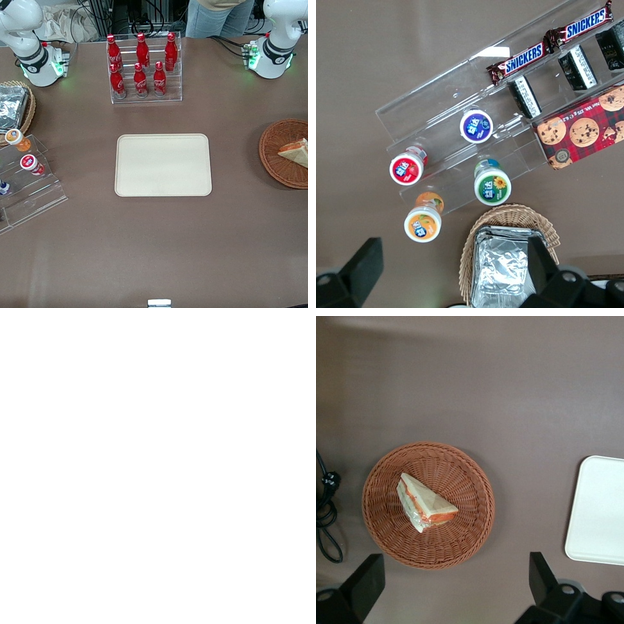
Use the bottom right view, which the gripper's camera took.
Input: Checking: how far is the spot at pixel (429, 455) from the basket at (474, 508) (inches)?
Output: Roughly 6.4 inches.
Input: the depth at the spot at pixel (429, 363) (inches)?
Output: The spot at pixel (429, 363) sits about 22.2 inches away.
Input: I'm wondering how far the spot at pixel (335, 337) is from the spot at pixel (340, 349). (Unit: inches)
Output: Straight line: 1.0 inches.
